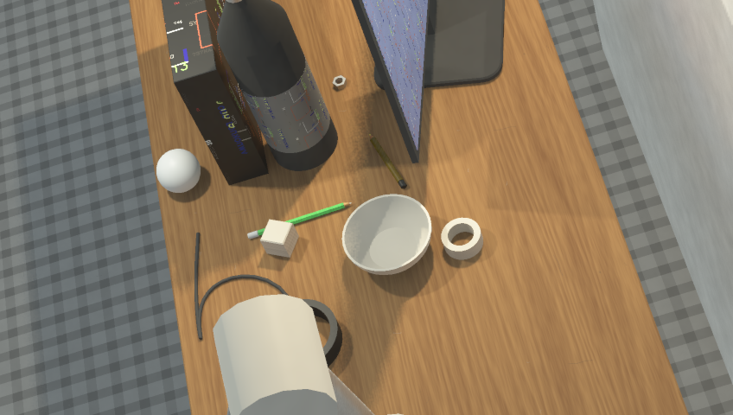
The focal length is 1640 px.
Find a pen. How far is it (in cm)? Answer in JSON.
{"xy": [387, 162], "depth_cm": 206.4}
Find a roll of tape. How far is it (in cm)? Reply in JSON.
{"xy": [461, 227], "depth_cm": 197.9}
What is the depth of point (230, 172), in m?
2.093
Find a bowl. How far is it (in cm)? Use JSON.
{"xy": [387, 234], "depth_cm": 200.6}
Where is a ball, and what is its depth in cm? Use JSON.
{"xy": [178, 170], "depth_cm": 208.3}
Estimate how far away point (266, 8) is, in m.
1.907
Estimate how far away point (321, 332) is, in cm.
195.5
